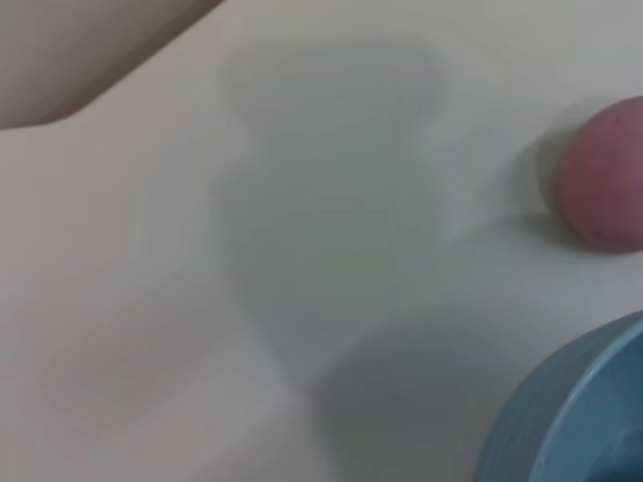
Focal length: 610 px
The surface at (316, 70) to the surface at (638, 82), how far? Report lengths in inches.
around 5.8 inches
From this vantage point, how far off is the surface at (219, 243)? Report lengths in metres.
around 0.293 metres
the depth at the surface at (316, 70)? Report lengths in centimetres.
around 30.1 centimetres
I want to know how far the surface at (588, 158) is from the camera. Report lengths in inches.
around 9.6 inches
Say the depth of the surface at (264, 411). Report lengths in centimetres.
around 27.9 centimetres
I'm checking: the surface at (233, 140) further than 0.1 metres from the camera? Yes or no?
yes
